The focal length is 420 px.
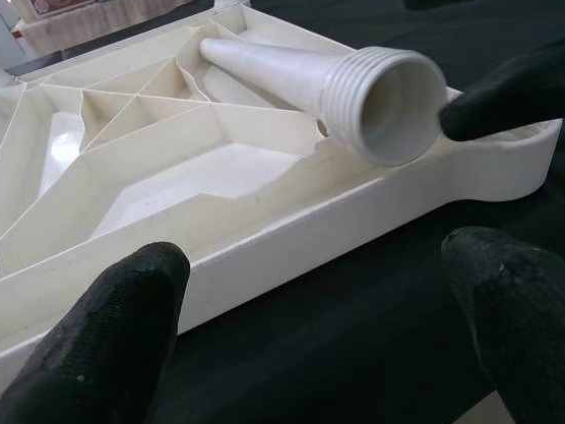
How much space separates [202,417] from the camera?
162mm

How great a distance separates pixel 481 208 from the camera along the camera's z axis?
199mm

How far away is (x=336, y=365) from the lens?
165mm

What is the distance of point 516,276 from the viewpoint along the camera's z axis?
0.232 feet

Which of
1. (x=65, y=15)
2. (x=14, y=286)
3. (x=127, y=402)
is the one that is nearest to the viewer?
(x=127, y=402)

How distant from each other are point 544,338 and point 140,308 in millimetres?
67

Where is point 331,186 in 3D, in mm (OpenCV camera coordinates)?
(25, -13, 211)

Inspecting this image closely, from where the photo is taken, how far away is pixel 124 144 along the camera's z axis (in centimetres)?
27.0

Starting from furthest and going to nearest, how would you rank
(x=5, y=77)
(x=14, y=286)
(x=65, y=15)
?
1. (x=65, y=15)
2. (x=5, y=77)
3. (x=14, y=286)

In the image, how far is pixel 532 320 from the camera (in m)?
0.067

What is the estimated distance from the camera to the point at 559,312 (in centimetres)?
6.3

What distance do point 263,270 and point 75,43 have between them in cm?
126.5

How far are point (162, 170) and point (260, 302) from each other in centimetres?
13.3

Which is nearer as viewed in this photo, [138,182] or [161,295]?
[161,295]

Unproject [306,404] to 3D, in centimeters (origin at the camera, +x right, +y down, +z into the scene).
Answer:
(0.9, 7.3, 15.9)

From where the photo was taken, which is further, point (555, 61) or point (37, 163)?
point (37, 163)

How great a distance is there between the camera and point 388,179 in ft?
0.577

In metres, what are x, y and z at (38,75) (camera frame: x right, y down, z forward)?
(-0.273, -0.152, 0.469)

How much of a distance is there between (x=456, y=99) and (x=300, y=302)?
106mm

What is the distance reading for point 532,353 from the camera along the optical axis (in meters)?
0.066

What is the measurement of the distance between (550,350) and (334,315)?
11.9 cm

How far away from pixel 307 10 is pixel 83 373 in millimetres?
579
